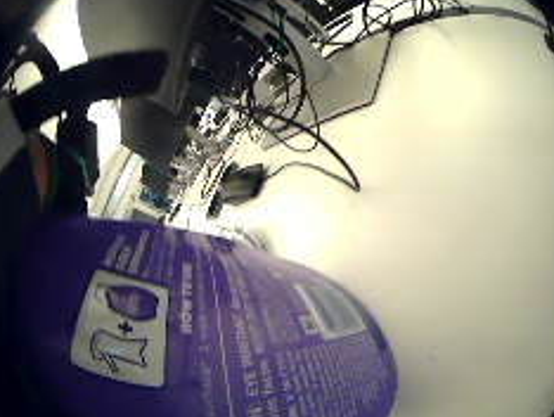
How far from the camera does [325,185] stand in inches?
7.22

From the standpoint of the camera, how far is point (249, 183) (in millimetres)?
292

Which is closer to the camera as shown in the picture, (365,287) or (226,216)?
(365,287)

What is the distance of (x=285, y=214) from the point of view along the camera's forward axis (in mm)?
217

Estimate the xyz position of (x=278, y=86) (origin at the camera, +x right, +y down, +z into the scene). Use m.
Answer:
(-0.002, -0.288, 0.375)

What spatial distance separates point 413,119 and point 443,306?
0.515ft

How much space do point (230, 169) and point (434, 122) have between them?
1.360 feet

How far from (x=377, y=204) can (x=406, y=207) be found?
0.075 ft

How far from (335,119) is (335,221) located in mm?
165

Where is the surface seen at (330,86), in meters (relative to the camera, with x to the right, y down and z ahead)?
(0.087, -0.212, 0.264)

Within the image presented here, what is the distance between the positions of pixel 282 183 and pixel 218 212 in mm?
200

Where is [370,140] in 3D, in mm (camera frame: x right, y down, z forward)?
(93, -70, 161)

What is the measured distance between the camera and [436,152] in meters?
0.099

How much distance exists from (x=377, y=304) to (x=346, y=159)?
0.462ft

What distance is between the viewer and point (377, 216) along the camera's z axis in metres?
0.119

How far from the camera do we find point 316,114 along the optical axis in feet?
0.816

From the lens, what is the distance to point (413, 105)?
0.438ft

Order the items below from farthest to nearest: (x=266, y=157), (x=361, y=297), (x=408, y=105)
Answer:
(x=266, y=157) → (x=408, y=105) → (x=361, y=297)

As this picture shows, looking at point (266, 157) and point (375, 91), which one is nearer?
point (375, 91)

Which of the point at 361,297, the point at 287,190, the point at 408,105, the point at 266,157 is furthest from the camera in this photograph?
the point at 266,157

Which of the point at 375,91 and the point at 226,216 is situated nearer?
the point at 375,91

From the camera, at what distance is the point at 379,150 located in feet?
0.479

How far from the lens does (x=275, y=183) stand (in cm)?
27.6
